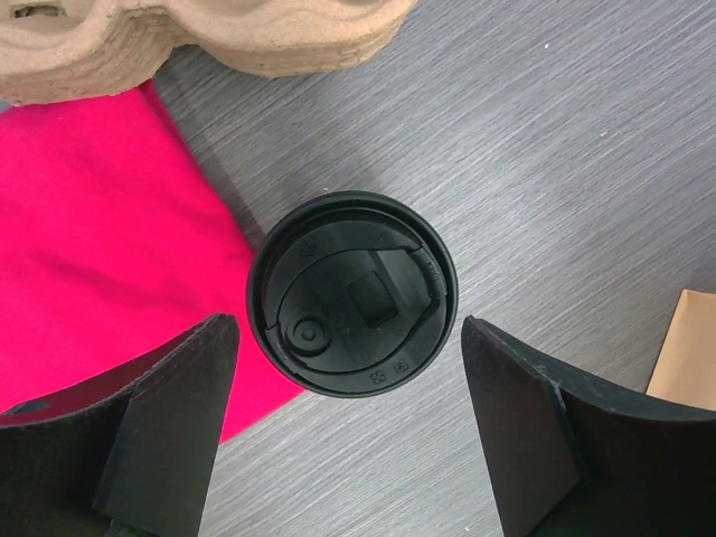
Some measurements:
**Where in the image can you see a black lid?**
column 351, row 293

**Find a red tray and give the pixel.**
I don't see a red tray.

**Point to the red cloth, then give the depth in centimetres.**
column 90, row 223, 23.2 centimetres

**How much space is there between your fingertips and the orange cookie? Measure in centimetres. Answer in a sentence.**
I don't see any orange cookie in this image.

